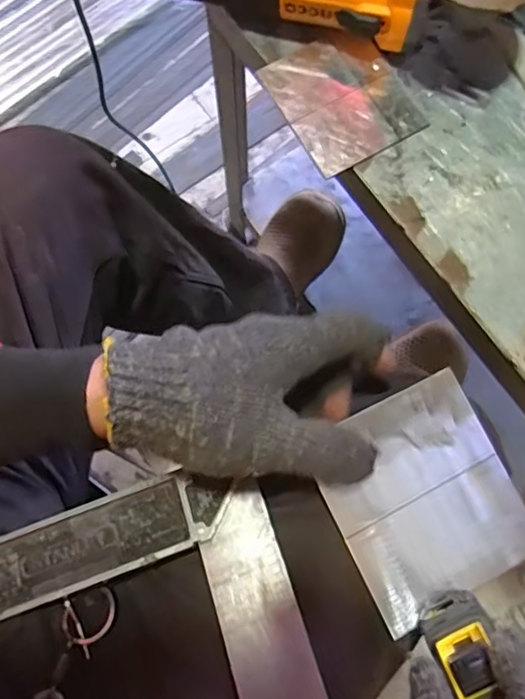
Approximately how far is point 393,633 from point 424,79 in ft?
1.330

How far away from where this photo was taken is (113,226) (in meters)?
0.459

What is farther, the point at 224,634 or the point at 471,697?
the point at 224,634

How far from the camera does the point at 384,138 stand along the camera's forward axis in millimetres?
443

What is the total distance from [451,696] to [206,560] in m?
0.143

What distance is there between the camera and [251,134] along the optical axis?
1.031 metres

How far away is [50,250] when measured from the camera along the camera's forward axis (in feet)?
1.339

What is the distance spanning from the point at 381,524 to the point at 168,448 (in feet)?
0.421

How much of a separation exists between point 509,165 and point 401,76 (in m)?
0.115

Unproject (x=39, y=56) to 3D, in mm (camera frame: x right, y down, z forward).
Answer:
(-414, -545, 1034)

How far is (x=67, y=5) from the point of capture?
1.051 metres

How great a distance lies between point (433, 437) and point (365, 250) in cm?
56.2

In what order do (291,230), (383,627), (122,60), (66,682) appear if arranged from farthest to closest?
(122,60), (291,230), (66,682), (383,627)

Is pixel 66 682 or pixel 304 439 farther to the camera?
pixel 66 682

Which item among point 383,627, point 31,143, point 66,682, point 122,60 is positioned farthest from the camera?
point 122,60

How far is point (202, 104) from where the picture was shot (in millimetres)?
1049

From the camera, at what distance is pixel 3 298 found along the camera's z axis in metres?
0.401

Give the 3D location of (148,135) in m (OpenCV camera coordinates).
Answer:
(-0.212, -0.399, 1.041)

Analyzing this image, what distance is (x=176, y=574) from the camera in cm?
35.9

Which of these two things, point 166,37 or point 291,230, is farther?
point 166,37

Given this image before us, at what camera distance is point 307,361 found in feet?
0.976

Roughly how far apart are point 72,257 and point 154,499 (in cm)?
19.2

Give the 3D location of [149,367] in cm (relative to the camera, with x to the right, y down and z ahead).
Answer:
(-5.5, 0.8, 28.0)
